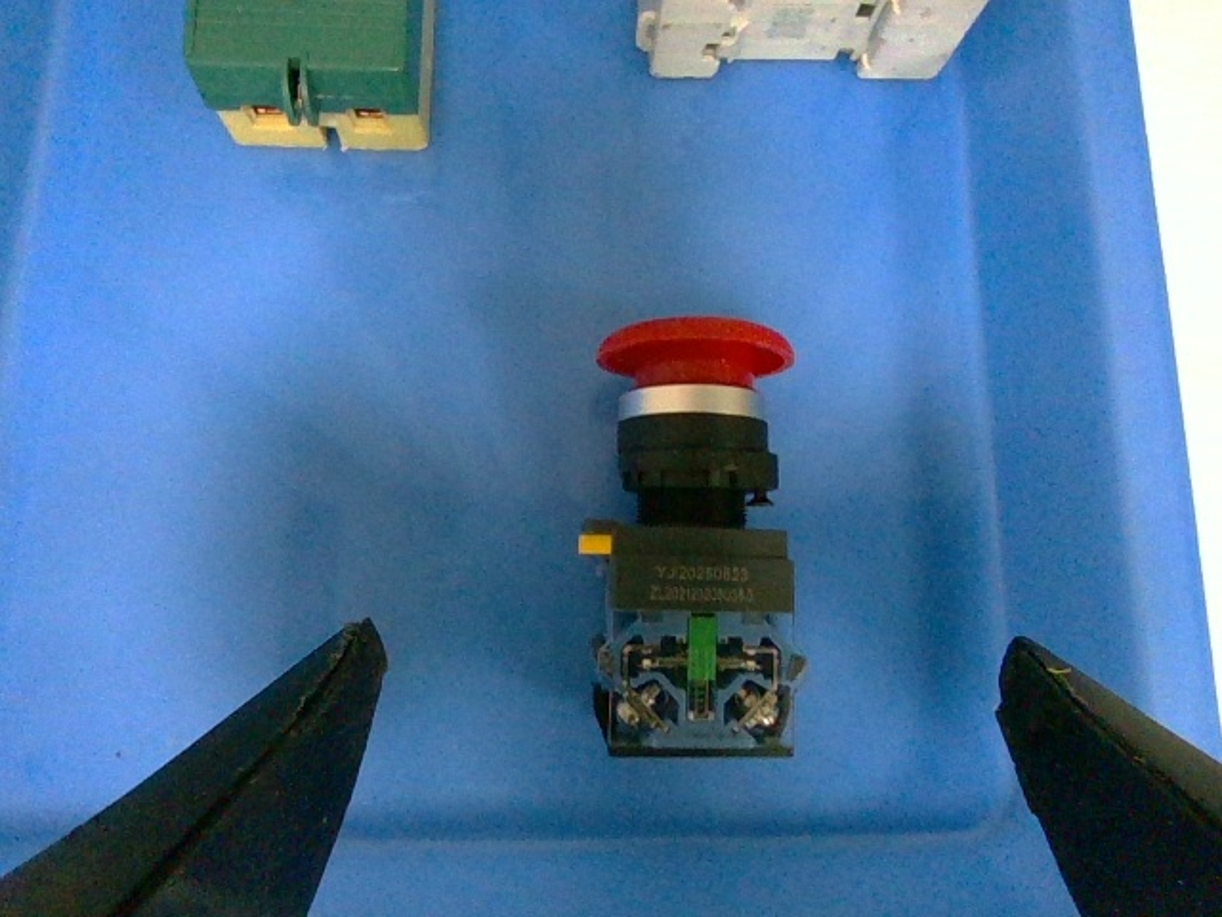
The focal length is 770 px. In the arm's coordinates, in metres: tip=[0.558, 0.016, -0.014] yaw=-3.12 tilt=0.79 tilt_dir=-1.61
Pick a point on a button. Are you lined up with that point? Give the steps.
Button: pixel (694, 553)
Where the gripper would land, going straight down: (650, 639)
Error right in the image ≈ 0.006 m
Error up in the image ≈ 0.014 m
Image right, in the arm's axes = (cos(yaw), sin(yaw)) = (cos(-3.12), sin(-3.12)) = (-1.000, -0.022)
Image up, in the arm's axes = (-sin(yaw), cos(yaw)) = (0.022, -1.000)
Move = error right · image right + error up · image up = 0.006 · (-1.000, -0.022) + 0.014 · (0.022, -1.000) = (-0.006, -0.014) m
Goal = tip + move = (0.558, 0.016) + (-0.006, -0.014) = (0.552, 0.002) m
Length of the move = √((-0.006)² + (-0.014)²) = 0.015 m
Lined up (within 0.02 m)? 0.015 < 0.02, so yes
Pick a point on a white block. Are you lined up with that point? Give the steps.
White block: pixel (802, 29)
Where the gripper would land, going straight down: (650, 639)
Error right in the image ≈ 0.035 m
Error up in the image ≈ 0.137 m
Image right, in the arm's axes = (cos(yaw), sin(yaw)) = (cos(-3.12), sin(-3.12)) = (-1.000, -0.022)
Image up, in the arm's axes = (-sin(yaw), cos(yaw)) = (0.022, -1.000)
Move = error right · image right + error up · image up = 0.035 · (-1.000, -0.022) + 0.137 · (0.022, -1.000) = (-0.032, -0.138) m
Goal = tip + move = (0.558, 0.016) + (-0.032, -0.138) = (0.526, -0.122) m
Length of the move = √((-0.032)² + (-0.138)²) = 0.142 m
Lined up (within 0.02 m)? 0.142 ≥ 0.02, so no
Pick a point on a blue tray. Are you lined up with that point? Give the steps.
Blue tray: pixel (231, 476)
Where the gripper would land, going straight down: (650, 639)
Error right in the image ≈ -0.085 m
Error up in the image ≈ 0.032 m
Image right, in the arm's axes = (cos(yaw), sin(yaw)) = (cos(-3.12), sin(-3.12)) = (-1.000, -0.022)
Image up, in the arm's axes = (-sin(yaw), cos(yaw)) = (0.022, -1.000)
Move = error right · image right + error up · image up = -0.085 · (-1.000, -0.022) + 0.032 · (0.022, -1.000) = (0.086, -0.030) m
Goal = tip + move = (0.558, 0.016) + (0.086, -0.030) = (0.644, -0.014) m
Length of the move = √(0.086² + (-0.030)²) = 0.091 m
Lined up (within 0.02 m)? 0.091 ≥ 0.02, so no
